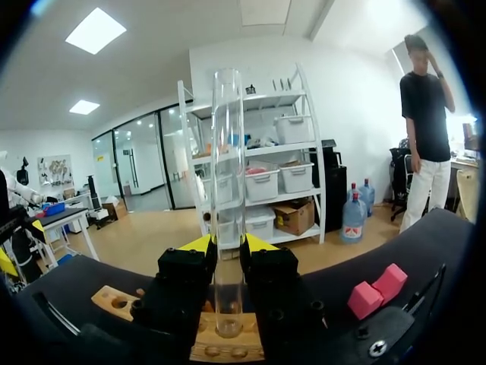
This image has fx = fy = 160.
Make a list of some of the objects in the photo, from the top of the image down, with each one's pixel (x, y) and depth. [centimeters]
- white metal shelf: [278, 99], 134.5 cm
- white plastic storage bin: [290, 129], 124.3 cm
- white metal shelf: [252, 152], 130.4 cm
- white plastic storage bin: [298, 178], 126.2 cm
- white plastic storage bin: [260, 186], 126.1 cm
- blue water jug: [367, 192], 140.2 cm
- white metal shelf: [282, 196], 129.6 cm
- blue water jug: [355, 209], 113.8 cm
- brown cardboard box: [119, 211], 306.8 cm
- brown cardboard box: [295, 217], 132.1 cm
- white plastic storage bin: [259, 220], 135.3 cm
- white metal shelf: [279, 236], 138.2 cm

